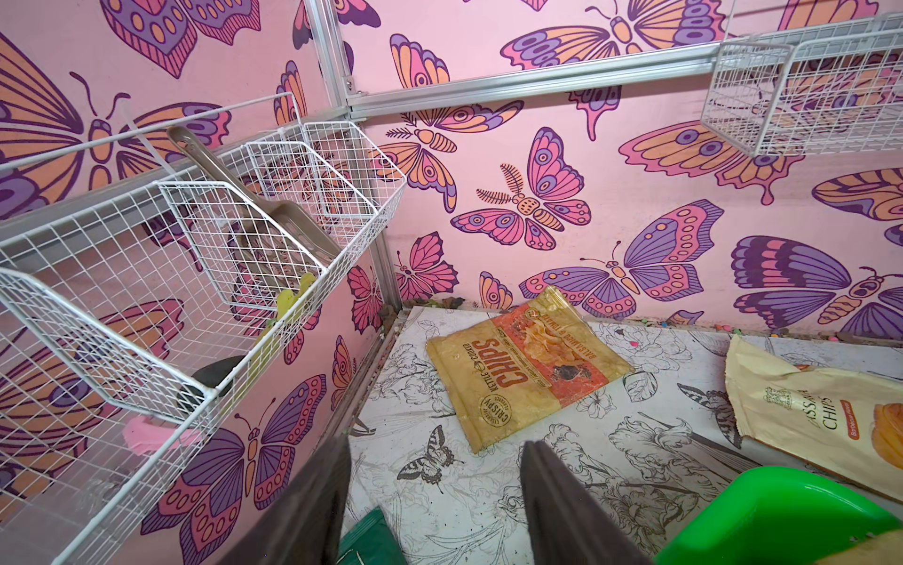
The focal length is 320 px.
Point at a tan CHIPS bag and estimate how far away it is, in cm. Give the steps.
Position in the image: (515, 367)
Edges: (450, 397), (588, 327)
Span in the image = √((588 − 450)² + (397 − 327)²) = 155 px
Physical span ≈ 28.0 cm
Depth = focal length × physical span / span in the image = 320 × 28.0 / 155 = 57.8 cm
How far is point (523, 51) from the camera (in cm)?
44.0
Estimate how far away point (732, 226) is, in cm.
48.1
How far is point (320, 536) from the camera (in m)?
0.072
